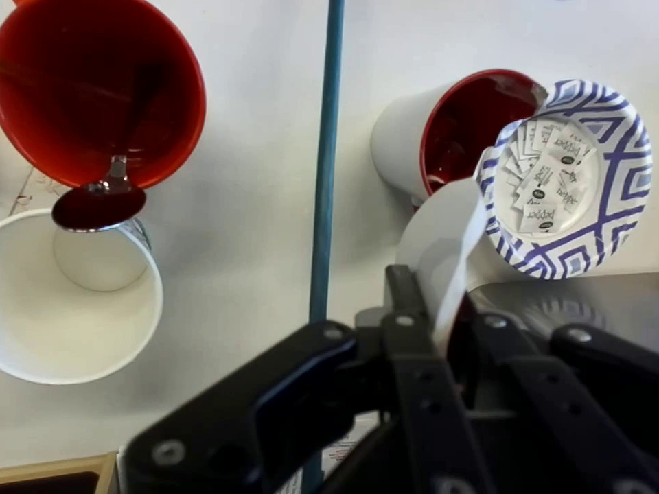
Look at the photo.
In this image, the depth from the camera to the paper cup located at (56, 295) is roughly 30.4 centimetres.
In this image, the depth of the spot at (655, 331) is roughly 33.8 centimetres.
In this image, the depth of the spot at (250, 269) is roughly 37.5 centimetres.
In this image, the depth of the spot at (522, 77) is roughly 27.3 centimetres.
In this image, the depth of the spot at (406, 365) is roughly 10.1 centimetres.
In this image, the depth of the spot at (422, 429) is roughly 8.1 centimetres.
